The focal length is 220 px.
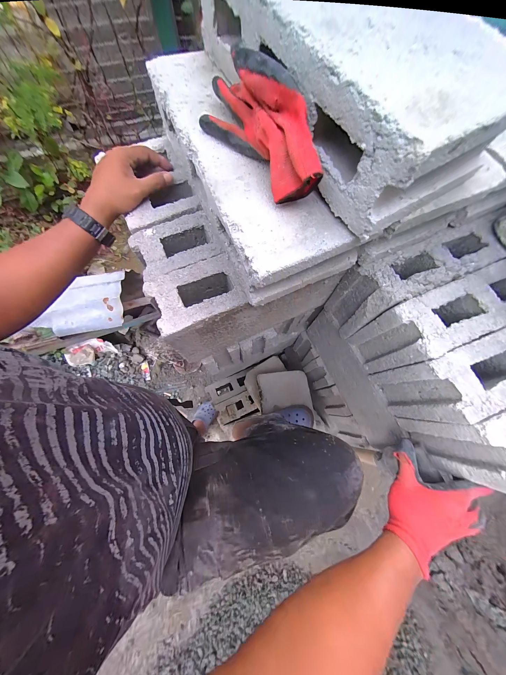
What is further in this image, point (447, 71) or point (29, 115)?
point (29, 115)

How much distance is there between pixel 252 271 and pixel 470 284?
14.46 inches

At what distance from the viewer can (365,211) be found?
0.222 m

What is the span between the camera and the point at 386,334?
0.404 m

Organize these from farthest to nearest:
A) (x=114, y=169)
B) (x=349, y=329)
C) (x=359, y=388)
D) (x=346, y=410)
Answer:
(x=346, y=410) → (x=359, y=388) → (x=349, y=329) → (x=114, y=169)

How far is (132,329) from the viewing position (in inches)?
53.42

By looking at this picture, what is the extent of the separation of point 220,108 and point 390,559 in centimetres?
64.9

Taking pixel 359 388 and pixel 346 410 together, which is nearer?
pixel 359 388

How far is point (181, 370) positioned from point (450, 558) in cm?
168.3

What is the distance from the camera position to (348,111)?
0.189 m

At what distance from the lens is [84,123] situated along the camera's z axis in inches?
41.79

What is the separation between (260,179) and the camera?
27.6 cm

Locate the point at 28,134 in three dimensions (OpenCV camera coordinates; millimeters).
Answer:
(-908, -821, 869)

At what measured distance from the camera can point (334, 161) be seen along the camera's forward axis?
0.755ft

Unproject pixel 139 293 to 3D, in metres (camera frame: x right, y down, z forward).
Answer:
(-0.571, -0.223, 1.084)

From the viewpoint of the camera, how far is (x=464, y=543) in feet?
3.646

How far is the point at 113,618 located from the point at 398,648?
171.9 cm

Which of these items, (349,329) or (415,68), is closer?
(415,68)

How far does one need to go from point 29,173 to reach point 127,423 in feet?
5.096

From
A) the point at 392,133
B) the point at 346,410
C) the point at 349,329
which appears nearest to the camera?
the point at 392,133

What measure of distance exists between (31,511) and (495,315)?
22.49 inches

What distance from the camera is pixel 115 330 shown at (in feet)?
4.190

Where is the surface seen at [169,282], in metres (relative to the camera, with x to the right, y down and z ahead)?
(-0.128, -0.085, 0.331)
